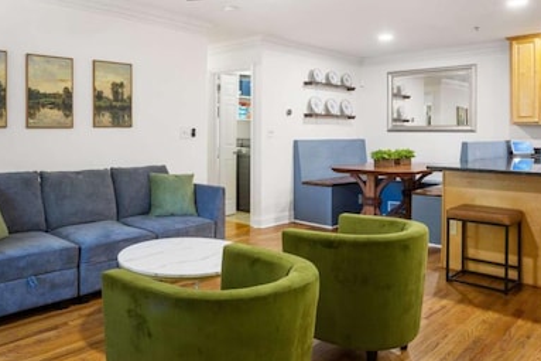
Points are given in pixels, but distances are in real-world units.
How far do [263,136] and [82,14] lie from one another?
2.70 m

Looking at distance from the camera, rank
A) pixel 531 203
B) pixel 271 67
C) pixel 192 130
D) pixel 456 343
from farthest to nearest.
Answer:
pixel 271 67, pixel 192 130, pixel 531 203, pixel 456 343

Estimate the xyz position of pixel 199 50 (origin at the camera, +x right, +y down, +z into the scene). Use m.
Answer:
(-0.80, -1.47, 5.02)

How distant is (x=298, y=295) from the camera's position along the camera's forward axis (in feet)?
5.40

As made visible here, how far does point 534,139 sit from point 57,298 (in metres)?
5.94

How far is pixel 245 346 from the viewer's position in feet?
5.11

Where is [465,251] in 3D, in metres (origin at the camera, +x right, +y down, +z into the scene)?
(1.67, 0.59, 4.31)

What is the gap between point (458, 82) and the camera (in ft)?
22.3

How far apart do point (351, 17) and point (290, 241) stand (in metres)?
3.23

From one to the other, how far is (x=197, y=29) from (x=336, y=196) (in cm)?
270

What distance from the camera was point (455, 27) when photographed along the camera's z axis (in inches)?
216

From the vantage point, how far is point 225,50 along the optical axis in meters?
6.16

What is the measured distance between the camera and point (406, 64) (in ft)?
23.8

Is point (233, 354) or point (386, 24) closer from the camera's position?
point (233, 354)

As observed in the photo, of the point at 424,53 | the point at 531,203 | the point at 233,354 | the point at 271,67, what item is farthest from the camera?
the point at 424,53

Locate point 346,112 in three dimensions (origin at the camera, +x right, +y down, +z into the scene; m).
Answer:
(1.17, -1.08, 7.35)

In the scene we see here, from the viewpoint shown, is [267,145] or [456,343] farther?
[267,145]

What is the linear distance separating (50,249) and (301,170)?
12.5ft

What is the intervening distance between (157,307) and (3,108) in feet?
9.34

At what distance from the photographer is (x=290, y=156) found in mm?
6351

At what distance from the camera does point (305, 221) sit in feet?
20.5

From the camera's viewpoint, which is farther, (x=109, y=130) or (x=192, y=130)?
(x=192, y=130)

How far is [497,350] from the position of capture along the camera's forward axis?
2.90 m
